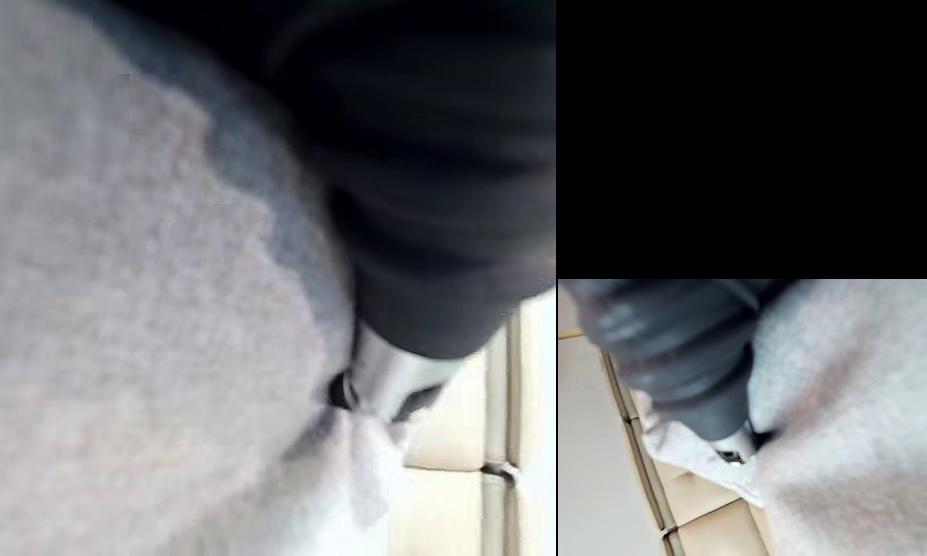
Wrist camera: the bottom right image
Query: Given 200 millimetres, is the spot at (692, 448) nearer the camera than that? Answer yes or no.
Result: yes
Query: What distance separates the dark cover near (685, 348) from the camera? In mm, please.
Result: approximately 47 millimetres
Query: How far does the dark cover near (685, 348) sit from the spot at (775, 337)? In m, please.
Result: approximately 0.039 metres
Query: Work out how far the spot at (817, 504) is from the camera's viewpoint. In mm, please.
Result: approximately 74 millimetres
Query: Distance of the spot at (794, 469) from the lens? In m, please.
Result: approximately 0.079 metres
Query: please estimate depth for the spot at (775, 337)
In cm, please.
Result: approximately 7.0 centimetres
